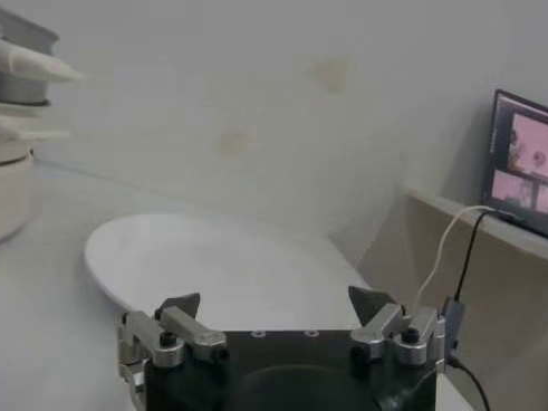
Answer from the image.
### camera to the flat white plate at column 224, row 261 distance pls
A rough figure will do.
0.50 m

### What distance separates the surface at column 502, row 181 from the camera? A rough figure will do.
0.78 m

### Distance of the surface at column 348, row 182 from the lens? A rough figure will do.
0.82 m

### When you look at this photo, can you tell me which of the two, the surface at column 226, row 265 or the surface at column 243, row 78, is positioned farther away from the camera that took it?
the surface at column 243, row 78

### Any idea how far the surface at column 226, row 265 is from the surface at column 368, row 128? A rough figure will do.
0.47 m

